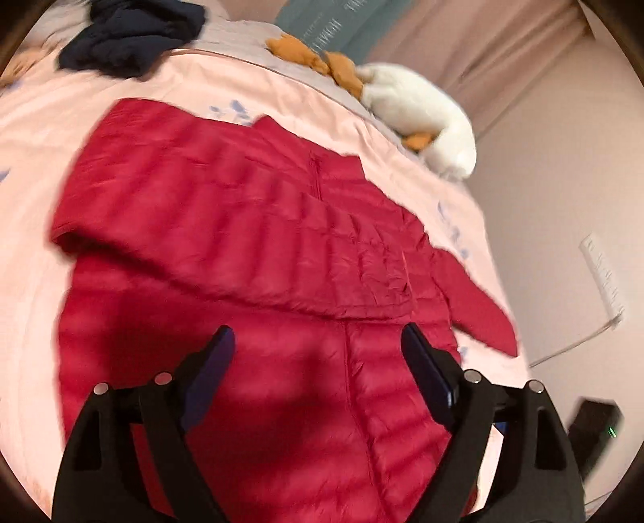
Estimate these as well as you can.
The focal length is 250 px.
I'd like the distance from the camera to point x=367, y=305. [cm] Round it.
It's roughly 22 cm from the lens.
Compare the depth of point x=377, y=270 and point x=209, y=202. Which is farther?
My answer is point x=377, y=270.
Which lies at the greater depth: point x=302, y=330 or point x=159, y=375?
Point x=302, y=330, I'd say.
How far is point x=209, y=202 away from point x=356, y=462? [cm] Round it.
Approximately 23 cm.
Say whether point x=356, y=462 is located less than 30 cm from the camera that shot this.
yep
What distance separates point x=424, y=173 from point x=367, y=305? [cm] Round it.
roughly 55 cm
Give the 3D distance separating point x=377, y=270 and point x=302, y=330. [cm] Round it.
11 cm or so.
